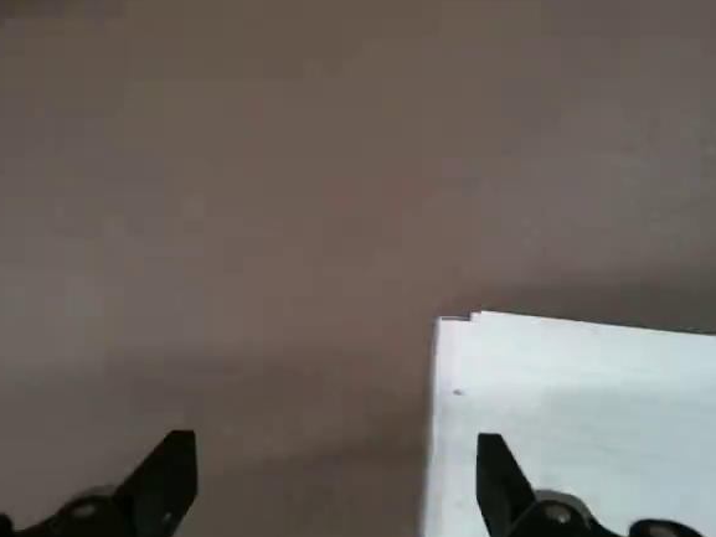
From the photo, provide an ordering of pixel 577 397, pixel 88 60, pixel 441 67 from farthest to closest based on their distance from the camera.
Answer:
pixel 88 60 → pixel 441 67 → pixel 577 397

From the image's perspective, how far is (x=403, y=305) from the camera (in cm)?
23.6

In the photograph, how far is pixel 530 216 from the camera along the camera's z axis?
0.231 m

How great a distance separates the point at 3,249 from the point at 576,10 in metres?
0.322

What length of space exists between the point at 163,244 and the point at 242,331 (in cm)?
6.2

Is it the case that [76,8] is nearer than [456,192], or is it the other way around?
[456,192]

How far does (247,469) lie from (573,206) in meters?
0.207

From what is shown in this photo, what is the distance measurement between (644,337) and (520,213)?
0.080 metres

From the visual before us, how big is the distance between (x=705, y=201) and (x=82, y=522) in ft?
0.864

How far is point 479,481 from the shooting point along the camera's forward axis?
131 millimetres

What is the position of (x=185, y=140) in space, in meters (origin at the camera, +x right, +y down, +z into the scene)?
(-0.090, -0.067, 0.254)

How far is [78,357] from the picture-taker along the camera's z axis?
0.840 feet

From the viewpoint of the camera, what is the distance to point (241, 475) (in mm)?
243

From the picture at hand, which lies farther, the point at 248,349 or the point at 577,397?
the point at 248,349

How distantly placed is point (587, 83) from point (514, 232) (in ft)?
0.260

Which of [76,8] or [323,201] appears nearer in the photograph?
[323,201]

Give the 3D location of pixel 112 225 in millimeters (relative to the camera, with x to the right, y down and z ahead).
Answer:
(-130, -23, 257)

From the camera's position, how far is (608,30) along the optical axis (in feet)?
0.755

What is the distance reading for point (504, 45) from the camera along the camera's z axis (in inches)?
9.29

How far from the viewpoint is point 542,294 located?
22.8 centimetres

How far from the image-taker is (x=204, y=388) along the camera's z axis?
0.811 ft

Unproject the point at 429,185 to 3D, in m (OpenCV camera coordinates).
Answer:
(0.035, -0.041, 0.238)

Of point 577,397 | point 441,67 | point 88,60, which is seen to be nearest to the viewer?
point 577,397
